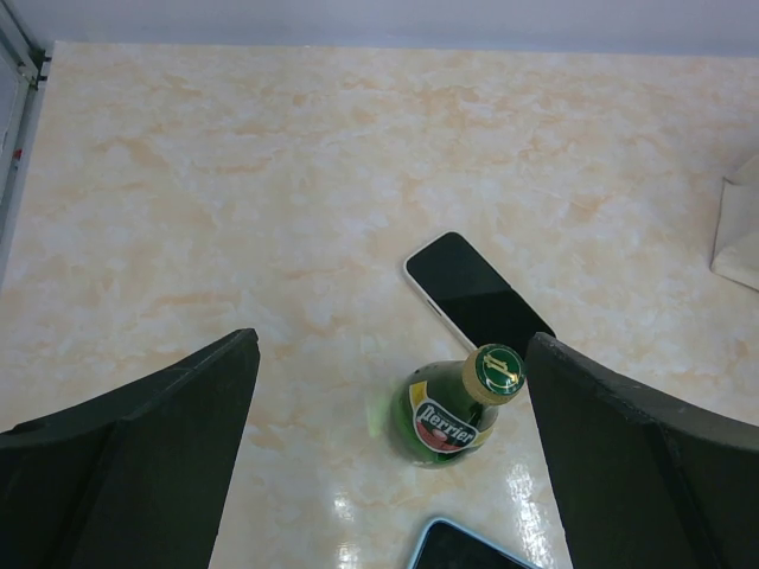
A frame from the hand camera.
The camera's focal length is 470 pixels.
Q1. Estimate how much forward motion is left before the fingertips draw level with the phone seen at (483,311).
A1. 17.4cm in the pointing direction.

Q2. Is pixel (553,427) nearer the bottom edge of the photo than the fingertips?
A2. Yes.

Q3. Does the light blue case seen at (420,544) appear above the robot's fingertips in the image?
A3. No.

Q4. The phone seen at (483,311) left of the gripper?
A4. No.

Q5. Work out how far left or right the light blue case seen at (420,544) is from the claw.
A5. It's 2.5cm to the right.

